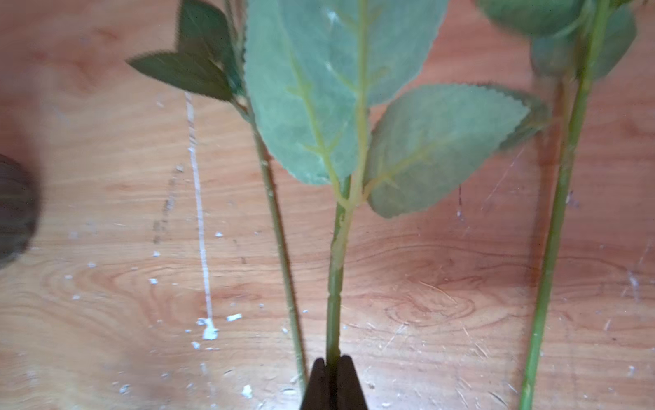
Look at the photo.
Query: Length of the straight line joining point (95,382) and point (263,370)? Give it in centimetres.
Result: 14.3
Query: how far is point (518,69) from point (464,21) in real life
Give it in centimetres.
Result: 4.0
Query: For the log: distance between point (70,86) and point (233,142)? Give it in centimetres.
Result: 18.4
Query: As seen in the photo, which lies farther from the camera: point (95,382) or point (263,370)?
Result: point (95,382)
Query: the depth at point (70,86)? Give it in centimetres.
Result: 25.6
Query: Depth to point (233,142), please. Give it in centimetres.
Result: 19.8
